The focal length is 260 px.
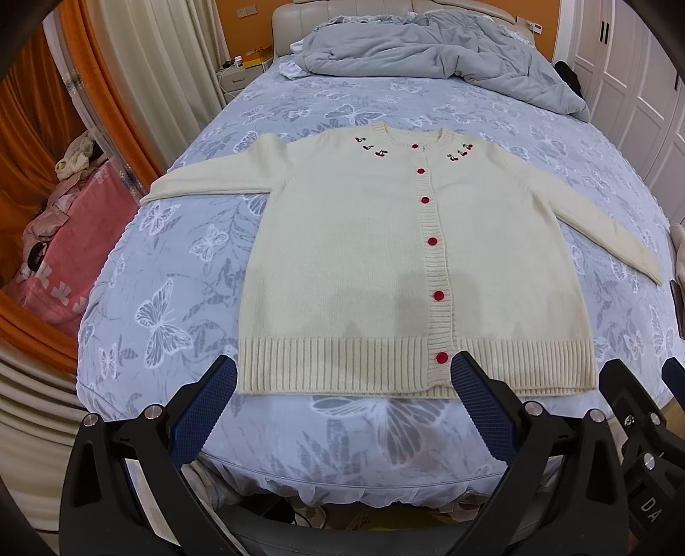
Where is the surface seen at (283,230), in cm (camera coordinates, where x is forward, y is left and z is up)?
(37.3, 8.5, 7.0)

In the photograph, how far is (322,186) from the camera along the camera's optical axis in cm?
43.1

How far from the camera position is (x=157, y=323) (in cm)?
32.1

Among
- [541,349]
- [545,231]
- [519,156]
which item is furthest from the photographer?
[519,156]

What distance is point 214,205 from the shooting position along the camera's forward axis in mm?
439

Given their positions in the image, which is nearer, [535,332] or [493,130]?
[535,332]

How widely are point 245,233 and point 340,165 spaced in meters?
0.217

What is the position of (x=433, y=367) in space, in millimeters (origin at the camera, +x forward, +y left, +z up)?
(257, -98, -94)

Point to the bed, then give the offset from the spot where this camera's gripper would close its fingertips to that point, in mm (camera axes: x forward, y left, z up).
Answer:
(141, 300), offset (215, 332, -1)

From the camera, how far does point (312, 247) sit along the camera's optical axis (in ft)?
1.159

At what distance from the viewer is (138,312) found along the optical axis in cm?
33.4

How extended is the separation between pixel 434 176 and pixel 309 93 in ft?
1.947

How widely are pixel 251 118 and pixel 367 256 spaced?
616 millimetres

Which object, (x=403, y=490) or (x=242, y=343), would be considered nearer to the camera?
(x=403, y=490)

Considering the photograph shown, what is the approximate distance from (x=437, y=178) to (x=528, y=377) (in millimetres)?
351

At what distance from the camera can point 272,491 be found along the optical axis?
0.248 m

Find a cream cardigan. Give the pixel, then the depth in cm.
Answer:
[364, 257], 34.0 cm

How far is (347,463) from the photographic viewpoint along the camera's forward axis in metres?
0.227

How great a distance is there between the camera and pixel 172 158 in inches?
48.18
